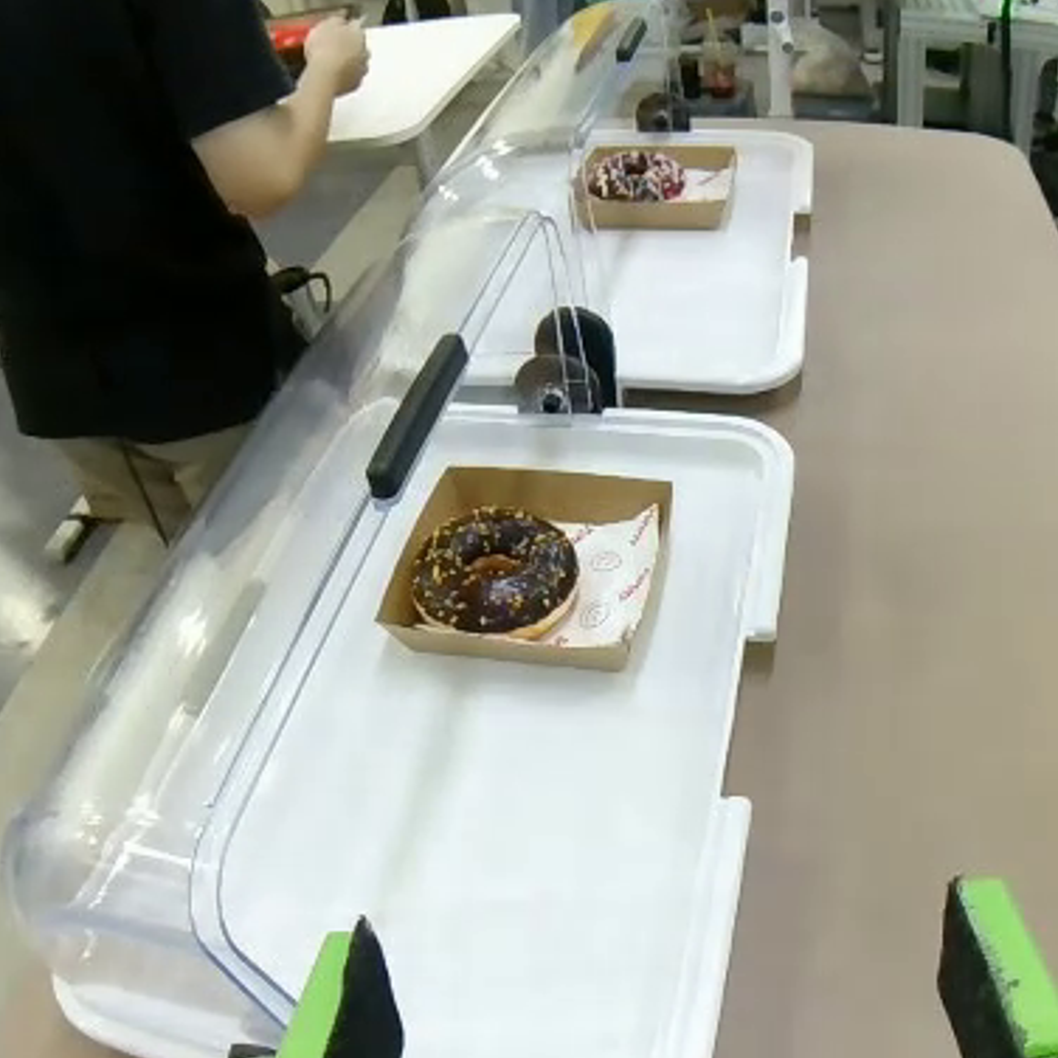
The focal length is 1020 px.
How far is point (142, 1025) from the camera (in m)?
0.41
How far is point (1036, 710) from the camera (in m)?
0.50
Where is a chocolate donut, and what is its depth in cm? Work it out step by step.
Position in the image: (496, 572)
Edge pixels: (414, 561), (576, 581)
Apparent size = √((576 - 414)² + (581 - 561)²) = 163 px
Physical size ≈ 9.2 cm
Depth = focal length · physical size / apparent size = 1020 · 9.2 / 163 = 57.6 cm
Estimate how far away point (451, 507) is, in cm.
60.9
